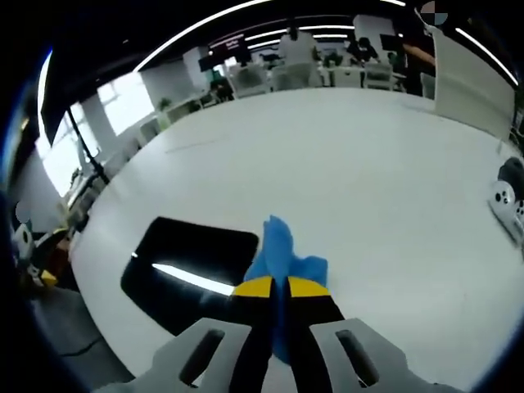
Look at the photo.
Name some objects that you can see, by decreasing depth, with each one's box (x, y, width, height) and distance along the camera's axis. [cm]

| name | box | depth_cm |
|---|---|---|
| green potted plant | [157, 97, 15, 14] | 326.4 |
| office chair | [166, 105, 25, 19] | 322.4 |
| green potted plant | [323, 52, 20, 16] | 206.8 |
| office chair | [364, 62, 31, 29] | 191.9 |
| office chair | [230, 64, 40, 34] | 176.8 |
| office chair | [286, 62, 35, 26] | 153.1 |
| black tablet | [121, 217, 138, 118] | 18.8 |

